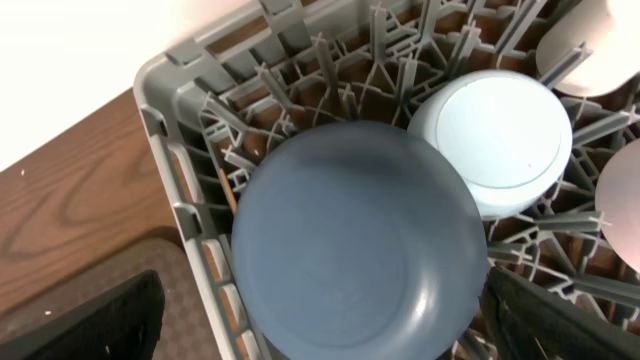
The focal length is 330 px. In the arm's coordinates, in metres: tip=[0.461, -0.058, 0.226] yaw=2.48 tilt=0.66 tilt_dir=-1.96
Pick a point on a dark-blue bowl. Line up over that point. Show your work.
Dark-blue bowl: pixel (349, 240)
Going straight down, the gripper lands at: (354, 269)
Gap right in the image ≈ -0.003 m
Gap up in the image ≈ 0.018 m
Image right, in the arm's axes = (cos(yaw), sin(yaw)) = (cos(2.48), sin(2.48)) = (-0.789, 0.614)
Image up, in the arm's axes = (-sin(yaw), cos(yaw)) = (-0.614, -0.789)
Move = gap right · image right + gap up · image up = -0.003 · (-0.789, 0.614) + 0.018 · (-0.614, -0.789) = (-0.009, -0.016) m
Target = tip + move = (0.461, -0.058) + (-0.009, -0.016) = (0.452, -0.074) m
Distance to move = √((-0.009)² + (-0.016)²) = 0.018 m
Lined up already (within 0.02 m)? 0.018 < 0.02, so yes
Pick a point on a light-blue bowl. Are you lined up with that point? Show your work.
Light-blue bowl: pixel (496, 135)
Going straight down, the gripper lands at: (354, 269)
Gap right in the image ≈ 0.098 m
Gap up in the image ≈ 0.090 m
Image right, in the arm's axes = (cos(yaw), sin(yaw)) = (cos(2.48), sin(2.48)) = (-0.789, 0.614)
Image up, in the arm's axes = (-sin(yaw), cos(yaw)) = (-0.614, -0.789)
Move = gap right · image right + gap up · image up = 0.098 · (-0.789, 0.614) + 0.090 · (-0.614, -0.789) = (-0.133, -0.011) m
Target = tip + move = (0.461, -0.058) + (-0.133, -0.011) = (0.328, -0.069) m
Distance to move = √((-0.133)² + (-0.011)²) = 0.133 m
Lined up (within 0.02 m)? 0.133 ≥ 0.02, so no
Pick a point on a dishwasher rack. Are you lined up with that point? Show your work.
Dishwasher rack: pixel (164, 100)
Going straight down, the gripper lands at: (354, 269)
Gap right in the image ≈ -0.183 m
Gap up in the image ≈ 0.148 m
Image right, in the arm's axes = (cos(yaw), sin(yaw)) = (cos(2.48), sin(2.48)) = (-0.789, 0.614)
Image up, in the arm's axes = (-sin(yaw), cos(yaw)) = (-0.614, -0.789)
Move = gap right · image right + gap up · image up = -0.183 · (-0.789, 0.614) + 0.148 · (-0.614, -0.789) = (0.054, -0.229) m
Target = tip + move = (0.461, -0.058) + (0.054, -0.229) = (0.515, -0.287) m
Distance to move = √(0.054² + (-0.229)²) = 0.235 m
Lined up (within 0.02 m)? 0.235 ≥ 0.02, so no
